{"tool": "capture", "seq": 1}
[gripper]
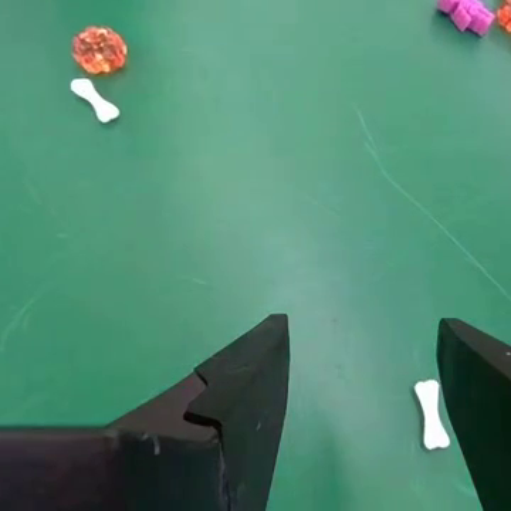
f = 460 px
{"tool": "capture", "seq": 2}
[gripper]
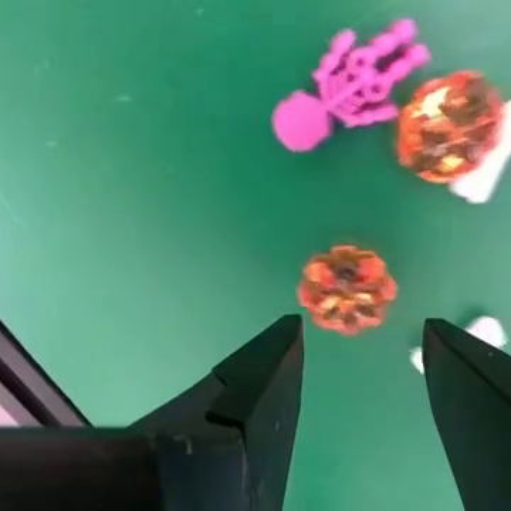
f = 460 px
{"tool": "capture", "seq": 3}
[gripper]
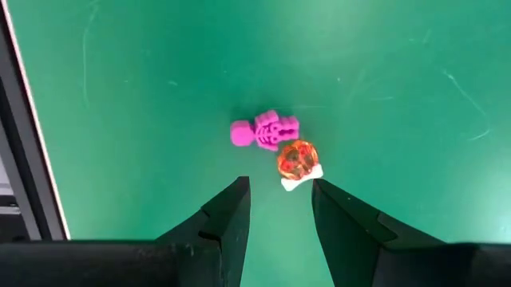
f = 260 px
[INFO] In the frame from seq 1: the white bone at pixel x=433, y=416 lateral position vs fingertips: 31 mm to the right
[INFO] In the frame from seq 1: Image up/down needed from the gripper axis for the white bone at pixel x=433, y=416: down
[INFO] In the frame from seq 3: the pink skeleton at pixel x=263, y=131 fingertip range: 30 mm
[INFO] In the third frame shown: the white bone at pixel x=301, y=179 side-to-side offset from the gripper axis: 10 mm to the right
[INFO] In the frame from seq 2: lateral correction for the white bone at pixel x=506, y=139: right
